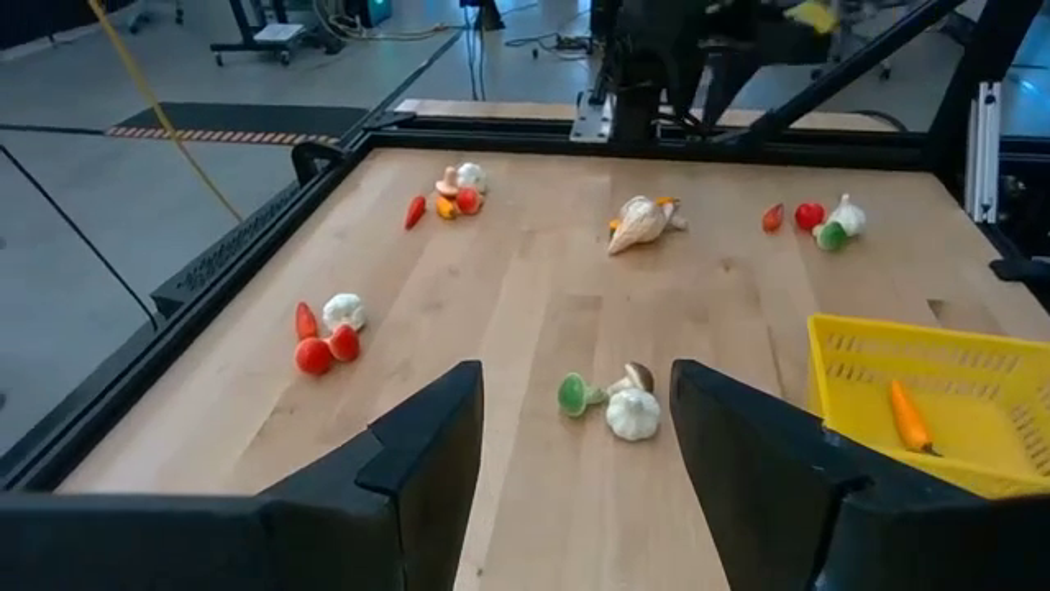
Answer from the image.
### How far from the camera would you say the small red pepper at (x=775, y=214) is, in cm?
about 56.2 centimetres

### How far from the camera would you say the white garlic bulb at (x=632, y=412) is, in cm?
about 35.9 centimetres

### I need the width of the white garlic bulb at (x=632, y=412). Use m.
about 0.036 metres

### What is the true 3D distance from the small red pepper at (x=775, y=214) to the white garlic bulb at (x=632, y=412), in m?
about 0.326 metres

